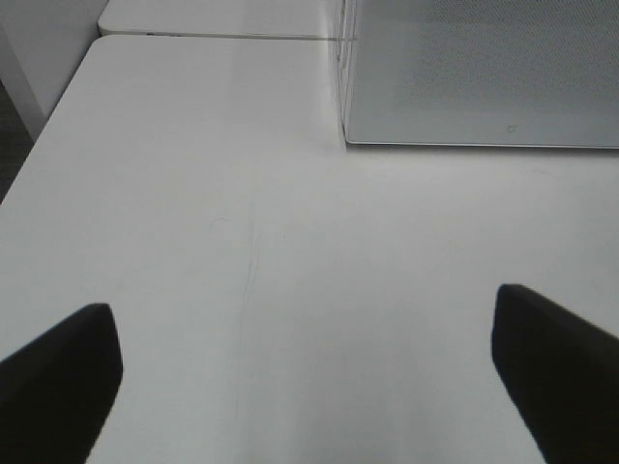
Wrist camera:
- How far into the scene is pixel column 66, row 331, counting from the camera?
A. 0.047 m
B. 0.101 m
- B
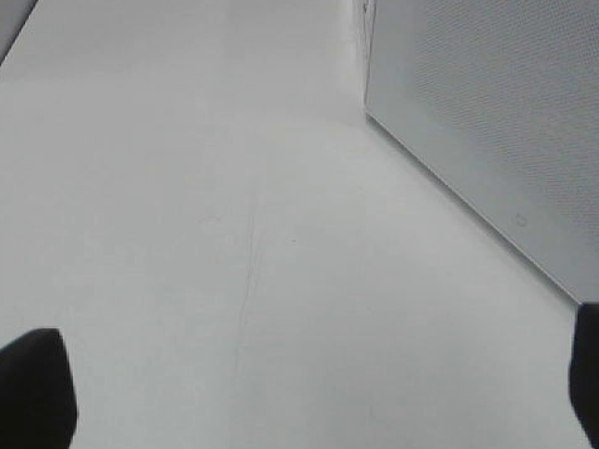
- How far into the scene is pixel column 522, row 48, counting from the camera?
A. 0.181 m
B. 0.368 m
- B
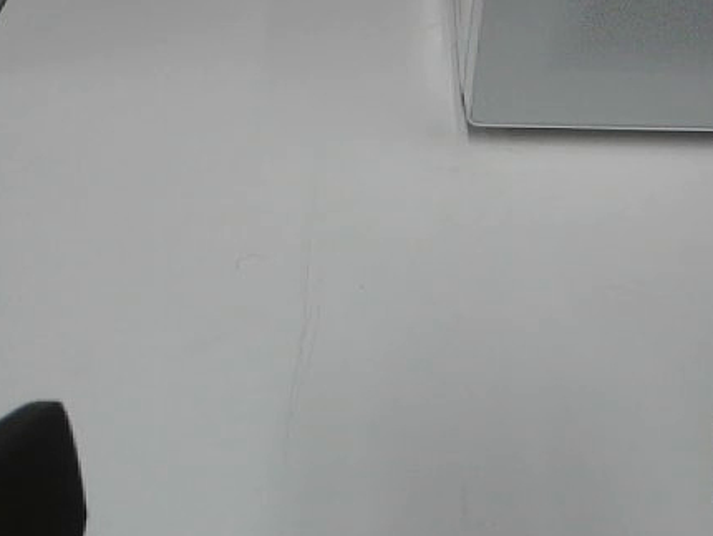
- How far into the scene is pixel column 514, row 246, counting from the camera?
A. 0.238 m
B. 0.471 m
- B
